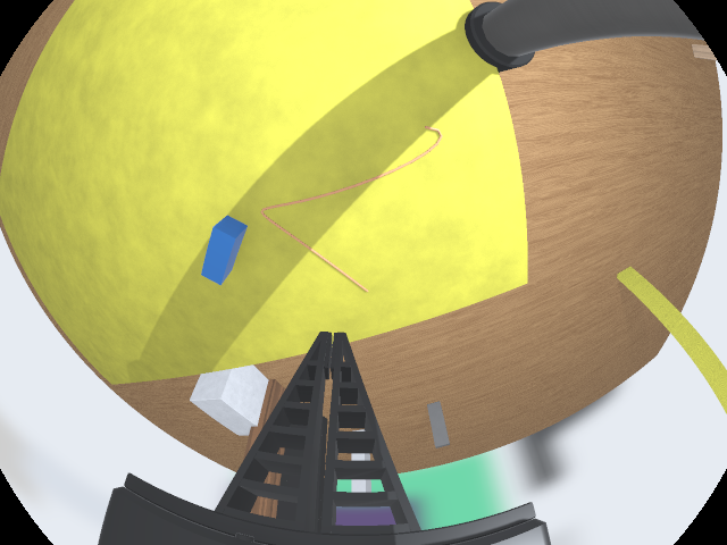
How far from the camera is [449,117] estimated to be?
0.804 ft

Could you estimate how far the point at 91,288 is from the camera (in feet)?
1.175

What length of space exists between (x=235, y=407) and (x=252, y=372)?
1.050 ft

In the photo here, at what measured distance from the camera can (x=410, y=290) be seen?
370mm

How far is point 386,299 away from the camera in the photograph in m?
0.378

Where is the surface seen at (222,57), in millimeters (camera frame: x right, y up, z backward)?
(-165, 250, -192)

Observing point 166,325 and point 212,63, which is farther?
point 166,325

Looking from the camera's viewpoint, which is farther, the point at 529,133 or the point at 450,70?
the point at 529,133

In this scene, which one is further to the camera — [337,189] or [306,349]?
[306,349]

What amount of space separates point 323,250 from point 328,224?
38 millimetres

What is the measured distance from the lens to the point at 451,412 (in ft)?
6.924

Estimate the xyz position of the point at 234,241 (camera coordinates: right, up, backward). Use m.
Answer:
(-0.153, 0.037, -0.277)

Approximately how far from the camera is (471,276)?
360 mm

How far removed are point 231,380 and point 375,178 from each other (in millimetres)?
1576

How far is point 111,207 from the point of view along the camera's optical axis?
0.272 m

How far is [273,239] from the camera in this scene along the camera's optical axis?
321 millimetres

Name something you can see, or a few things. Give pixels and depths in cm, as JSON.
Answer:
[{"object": "block", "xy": [223, 249], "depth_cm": 28.2}]

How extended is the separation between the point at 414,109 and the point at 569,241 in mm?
1488
